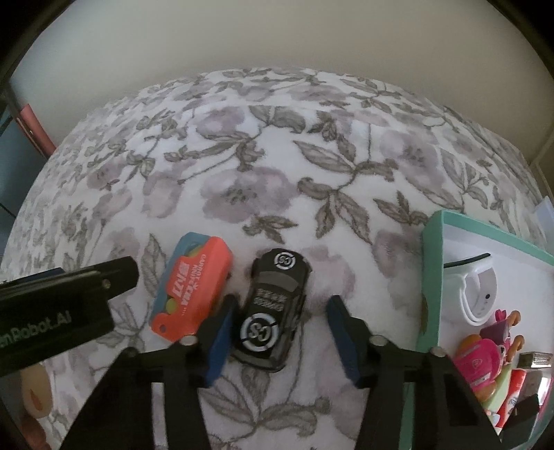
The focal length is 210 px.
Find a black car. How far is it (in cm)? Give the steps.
Position in the image: (274, 304)
Edges: (246, 300), (300, 318)
Size in pixels = sqrt((300 - 246)^2 + (318 - 300)^2) = 57 px
Actual size: about 2.9 cm
Distance from the camera = focal length * actual size / size in pixels = 210 * 2.9 / 57 = 10.7 cm
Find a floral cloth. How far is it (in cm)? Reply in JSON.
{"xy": [277, 166], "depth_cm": 17.0}
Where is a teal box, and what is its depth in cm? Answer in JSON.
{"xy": [433, 277], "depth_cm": 10.4}
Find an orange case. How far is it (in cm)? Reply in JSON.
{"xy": [194, 287], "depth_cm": 11.2}
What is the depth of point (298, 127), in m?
0.188
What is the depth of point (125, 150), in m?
0.217
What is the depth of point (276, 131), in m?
0.191
